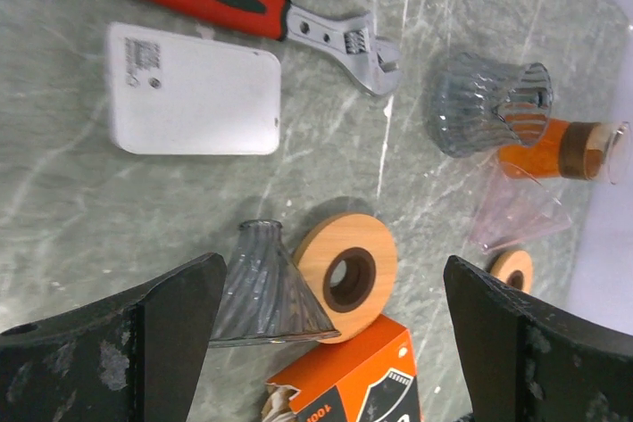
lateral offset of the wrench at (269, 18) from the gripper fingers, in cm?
left 5.0
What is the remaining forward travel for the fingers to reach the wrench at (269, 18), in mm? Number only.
190
